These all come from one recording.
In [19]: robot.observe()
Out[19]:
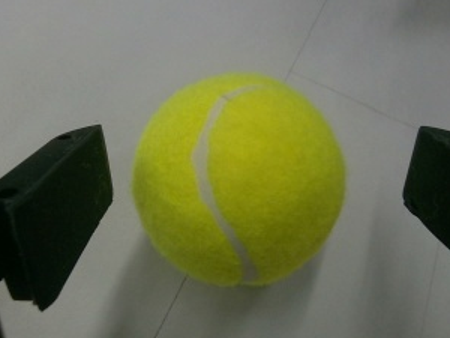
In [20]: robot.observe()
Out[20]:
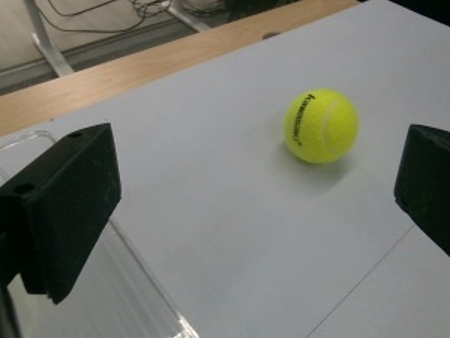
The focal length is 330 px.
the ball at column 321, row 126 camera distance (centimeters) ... 26
